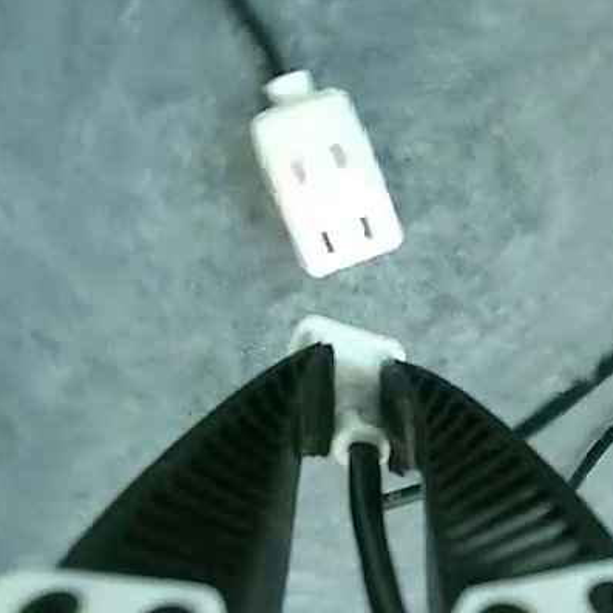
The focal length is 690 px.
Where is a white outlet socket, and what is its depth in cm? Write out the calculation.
Pixel: (325, 186)
Opposite edges: (283, 74), (357, 263)
Span in the image = √((357 - 283)² + (263 - 74)²) = 203 px
Real span ≈ 5.7 cm
Depth = focal length · real span / span in the image = 690 · 5.7 / 203 = 19.4 cm
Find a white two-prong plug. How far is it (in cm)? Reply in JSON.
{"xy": [345, 383], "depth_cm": 12.8}
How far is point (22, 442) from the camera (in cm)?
21.5
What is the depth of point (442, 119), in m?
0.212
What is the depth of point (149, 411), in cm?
21.9
